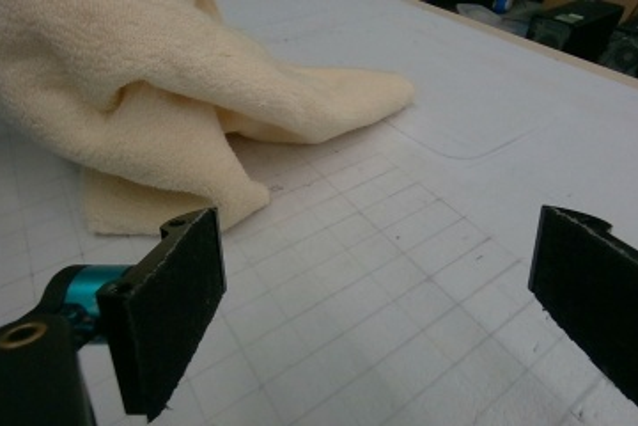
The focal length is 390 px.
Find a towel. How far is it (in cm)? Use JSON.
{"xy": [139, 98], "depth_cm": 19.3}
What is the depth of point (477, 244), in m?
0.21
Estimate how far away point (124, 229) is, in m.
0.21
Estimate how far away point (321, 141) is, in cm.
26.3
